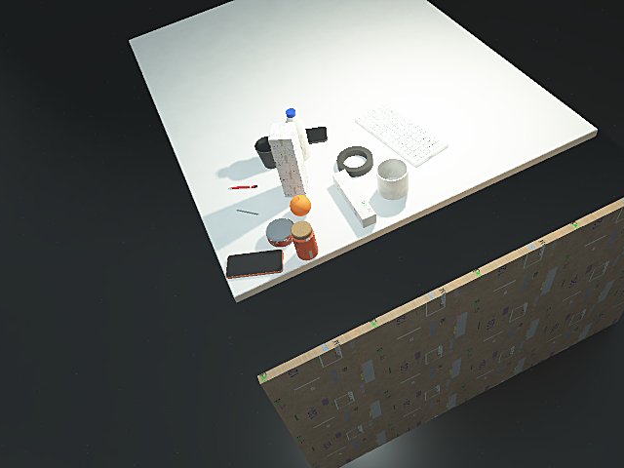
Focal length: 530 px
> How far away does the jar seen at column 304, row 240 sit from the point where this was shot? Tell me briefly.
1.37m or so.
> How far away does the box seen at column 289, row 159 sit from the point where this was shot? Tell me briefly.
1.47m or so.
> How far away does the surface at column 430, row 152 sit from the point where this was shot? Tell me briefly.
1.60m or so.
> How far away does the surface at column 110, row 387 sit from the point where this was shot? Tell me briefly.
2.06m or so.
> How far away does the surface at column 408, row 155 sit from the point where this was shot? Tell me briefly.
1.60m or so.
> How far away does the surface at column 152, row 315 sit from the point where this was shot? Tell me briefly.
2.24m or so.
> Kindly provide the distance between the jar seen at column 304, row 240 and the phone seen at column 254, row 263. Tell me briefly.
The distance is about 0.18m.
